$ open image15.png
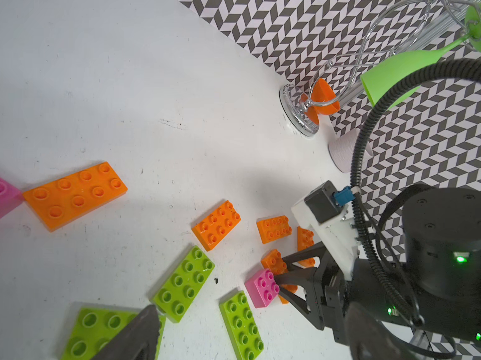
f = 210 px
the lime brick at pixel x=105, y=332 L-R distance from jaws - 10.0 centimetres to the left.
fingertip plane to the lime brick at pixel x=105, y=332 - 3.1 centimetres.
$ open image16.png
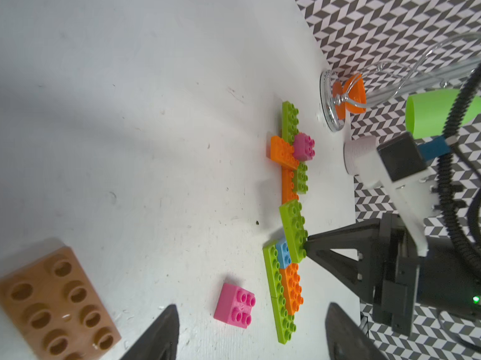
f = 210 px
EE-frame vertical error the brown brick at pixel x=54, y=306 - 1.4 centimetres down.
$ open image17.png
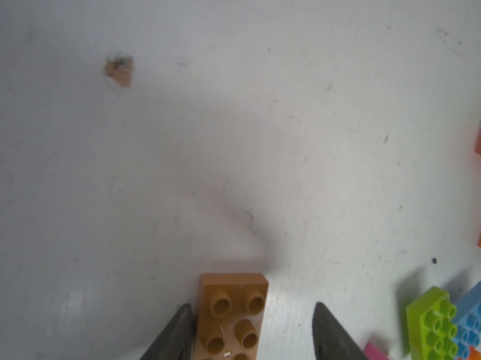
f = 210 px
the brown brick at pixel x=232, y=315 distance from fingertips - 0.6 centimetres.
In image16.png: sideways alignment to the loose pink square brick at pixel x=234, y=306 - 0.5 centimetres to the left.
